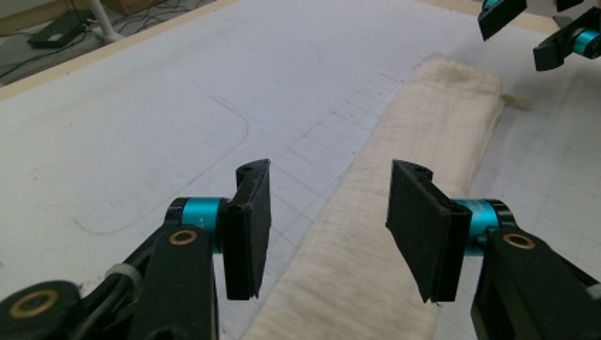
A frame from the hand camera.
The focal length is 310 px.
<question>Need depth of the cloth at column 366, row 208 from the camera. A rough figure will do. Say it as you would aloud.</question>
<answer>twenty centimetres</answer>
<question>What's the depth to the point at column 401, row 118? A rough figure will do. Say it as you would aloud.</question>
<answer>twenty-four centimetres</answer>
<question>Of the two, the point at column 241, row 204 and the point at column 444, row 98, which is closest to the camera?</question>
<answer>the point at column 241, row 204</answer>
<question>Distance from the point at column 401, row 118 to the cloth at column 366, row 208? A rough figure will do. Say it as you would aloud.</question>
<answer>eight centimetres</answer>
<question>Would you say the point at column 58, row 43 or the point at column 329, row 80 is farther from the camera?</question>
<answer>the point at column 58, row 43</answer>
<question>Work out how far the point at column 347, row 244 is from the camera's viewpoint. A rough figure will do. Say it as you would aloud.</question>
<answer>eighteen centimetres</answer>
